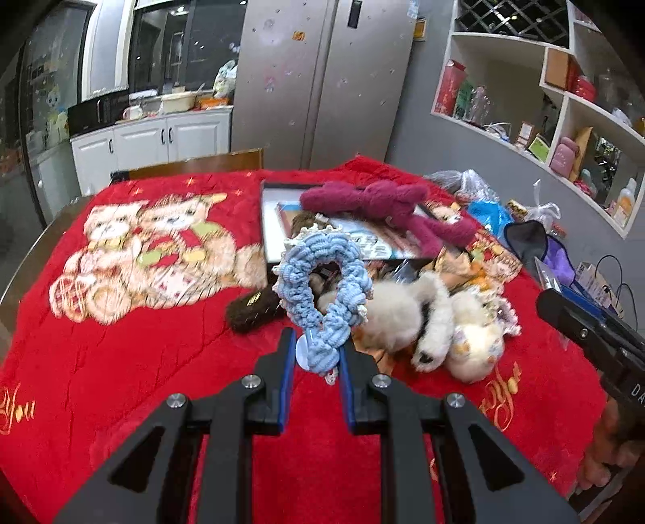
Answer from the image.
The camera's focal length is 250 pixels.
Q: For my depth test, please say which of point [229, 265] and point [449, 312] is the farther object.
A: point [229, 265]
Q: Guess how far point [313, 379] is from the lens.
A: 20.2 centimetres
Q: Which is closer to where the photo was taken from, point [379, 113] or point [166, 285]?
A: point [166, 285]
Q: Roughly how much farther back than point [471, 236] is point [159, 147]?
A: 95.1 centimetres
